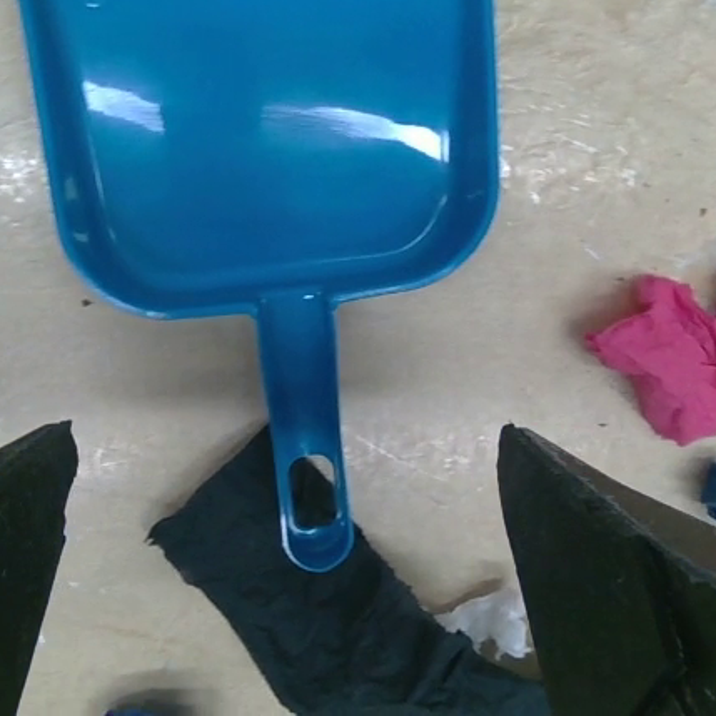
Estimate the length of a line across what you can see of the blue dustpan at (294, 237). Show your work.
True size ≈ 10.9 cm
Edge pixels: (65, 246), (484, 231)
Apparent size = √((484 − 65)² + (246 − 231)²) = 419 px
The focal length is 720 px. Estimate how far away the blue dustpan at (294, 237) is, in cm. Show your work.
Distance = focal length × true size ÷ apparent size = 720 × 10.9 ÷ 419 = 18.7 cm
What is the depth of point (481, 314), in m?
0.219
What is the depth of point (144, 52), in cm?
19.3
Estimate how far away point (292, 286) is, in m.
0.196
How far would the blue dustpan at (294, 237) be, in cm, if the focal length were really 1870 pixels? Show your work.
Distance = focal length × true size ÷ apparent size = 1870 × 10.9 ÷ 419 = 48.6 cm
